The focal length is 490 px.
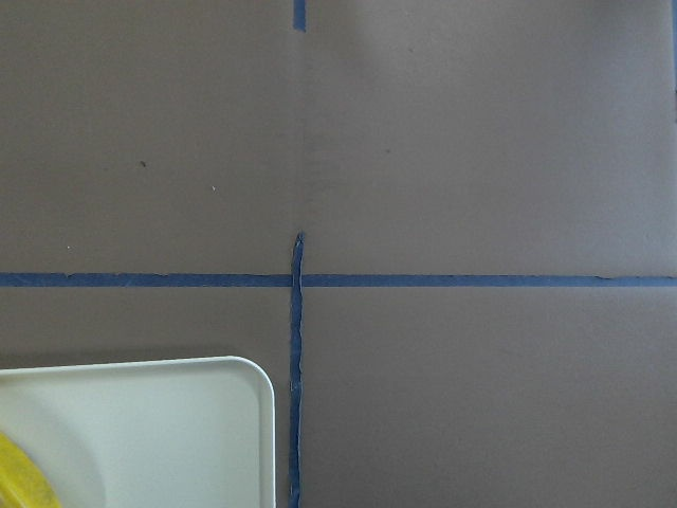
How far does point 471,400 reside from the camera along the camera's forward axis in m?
0.43

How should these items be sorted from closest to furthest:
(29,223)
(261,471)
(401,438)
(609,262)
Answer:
1. (29,223)
2. (261,471)
3. (401,438)
4. (609,262)

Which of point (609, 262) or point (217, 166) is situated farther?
point (609, 262)

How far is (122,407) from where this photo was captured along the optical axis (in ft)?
1.18

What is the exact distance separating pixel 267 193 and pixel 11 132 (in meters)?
0.19

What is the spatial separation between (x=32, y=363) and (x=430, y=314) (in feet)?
1.00

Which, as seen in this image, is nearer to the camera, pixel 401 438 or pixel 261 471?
pixel 261 471

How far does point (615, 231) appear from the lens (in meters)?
0.48

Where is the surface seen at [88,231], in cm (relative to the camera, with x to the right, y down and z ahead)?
(-18.4, -1.9, 36.1)

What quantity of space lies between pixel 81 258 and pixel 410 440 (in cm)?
29.7

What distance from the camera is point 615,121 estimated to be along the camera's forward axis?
0.48m

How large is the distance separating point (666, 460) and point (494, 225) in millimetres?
292

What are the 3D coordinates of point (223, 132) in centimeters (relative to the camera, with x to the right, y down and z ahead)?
(-9.1, -9.8, 38.9)

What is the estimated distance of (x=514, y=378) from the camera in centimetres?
44.1

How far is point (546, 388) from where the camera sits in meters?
0.45

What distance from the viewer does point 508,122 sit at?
454 millimetres

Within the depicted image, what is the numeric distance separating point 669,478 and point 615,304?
18.1 centimetres

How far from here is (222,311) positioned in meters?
0.38

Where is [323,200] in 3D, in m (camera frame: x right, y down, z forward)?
(-0.013, -0.046, 0.406)

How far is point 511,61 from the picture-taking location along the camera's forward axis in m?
0.46

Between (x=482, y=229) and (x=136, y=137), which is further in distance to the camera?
(x=482, y=229)

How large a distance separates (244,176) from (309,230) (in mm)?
67

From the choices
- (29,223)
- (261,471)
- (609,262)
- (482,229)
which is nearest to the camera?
(29,223)
